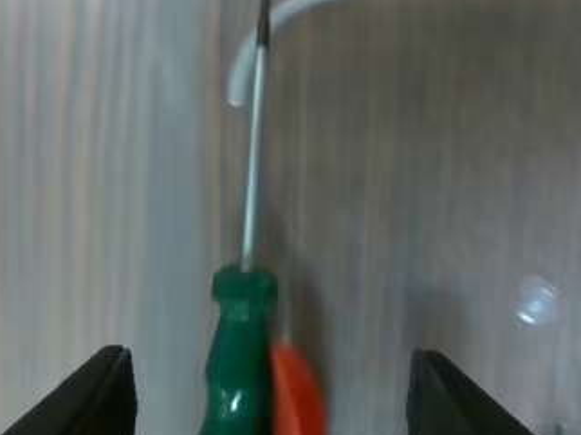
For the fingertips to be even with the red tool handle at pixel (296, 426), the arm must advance 2.5 centimetres.
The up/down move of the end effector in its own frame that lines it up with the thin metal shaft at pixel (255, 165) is 1.0 centimetres up.
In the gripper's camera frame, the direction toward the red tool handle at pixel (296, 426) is down.
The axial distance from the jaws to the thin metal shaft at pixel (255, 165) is 6.0 centimetres.
